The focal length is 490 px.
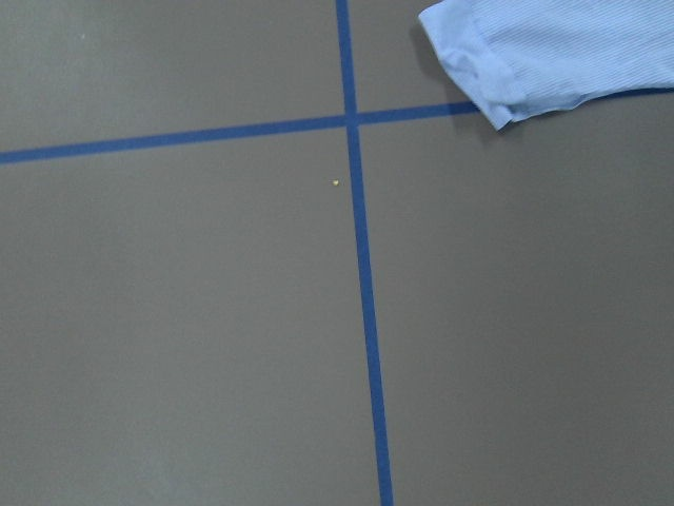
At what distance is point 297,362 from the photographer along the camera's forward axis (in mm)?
393

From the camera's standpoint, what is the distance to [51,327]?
1.315 ft

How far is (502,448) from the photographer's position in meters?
0.38

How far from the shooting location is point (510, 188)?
15.52 inches

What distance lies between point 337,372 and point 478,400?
0.372 ft

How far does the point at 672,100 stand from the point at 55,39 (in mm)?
513

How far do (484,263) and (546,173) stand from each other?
88 mm

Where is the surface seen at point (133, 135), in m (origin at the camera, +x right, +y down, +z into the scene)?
(-0.170, -0.100, 0.406)

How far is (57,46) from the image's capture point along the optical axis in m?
0.41

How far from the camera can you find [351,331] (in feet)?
1.29

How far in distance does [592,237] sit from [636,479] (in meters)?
0.19

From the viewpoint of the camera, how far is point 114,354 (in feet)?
1.31

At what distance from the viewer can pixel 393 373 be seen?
0.39 meters

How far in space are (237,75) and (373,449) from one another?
1.058 feet

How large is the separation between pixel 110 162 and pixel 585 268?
0.40 meters

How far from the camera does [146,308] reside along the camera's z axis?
39.9 centimetres

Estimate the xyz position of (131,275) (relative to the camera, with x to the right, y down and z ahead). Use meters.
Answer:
(-0.169, 0.016, 0.401)

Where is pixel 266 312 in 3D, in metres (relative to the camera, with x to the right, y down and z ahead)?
(-0.057, 0.046, 0.395)
